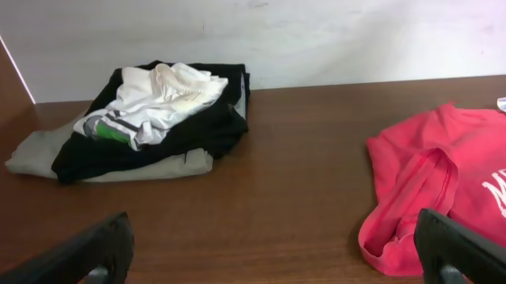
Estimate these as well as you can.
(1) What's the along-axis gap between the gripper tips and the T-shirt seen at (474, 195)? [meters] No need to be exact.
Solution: 0.18 m from the fingertips.
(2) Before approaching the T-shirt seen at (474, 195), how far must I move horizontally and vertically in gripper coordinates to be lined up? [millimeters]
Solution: It's 214 mm right and 136 mm down in the gripper's frame.
